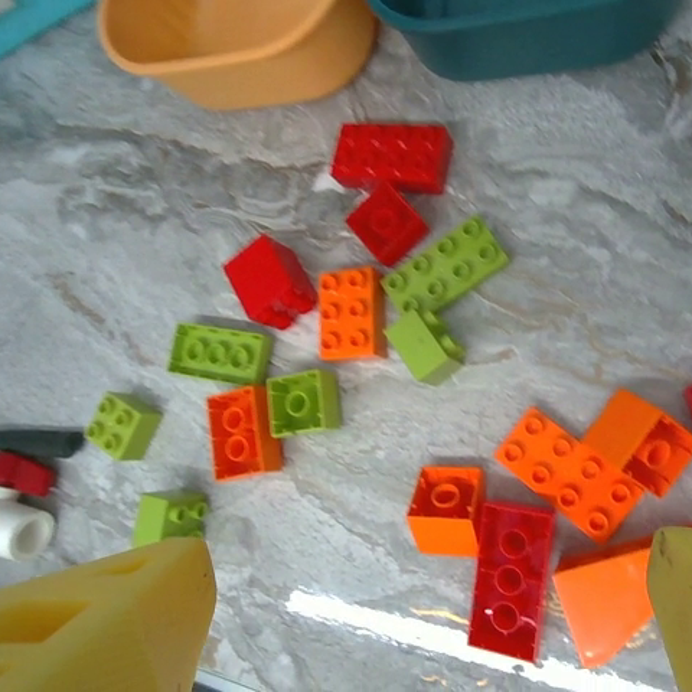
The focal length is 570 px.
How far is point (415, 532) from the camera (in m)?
0.27
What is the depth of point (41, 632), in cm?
7.2
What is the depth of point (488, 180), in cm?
30.5
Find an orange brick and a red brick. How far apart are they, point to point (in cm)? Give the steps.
Orange brick: at (446, 509), depth ~ 26.3 cm
Red brick: at (511, 577), depth ~ 25.2 cm
Gap in the image plane ~ 4.0 cm
Depth gap = 26.3 - 25.2 = 1.1 cm
Distance = sqrt(gap in the image plane**2 + depth gap**2) = sqrt(4.0**2 + 1.1**2) = 4.1 cm
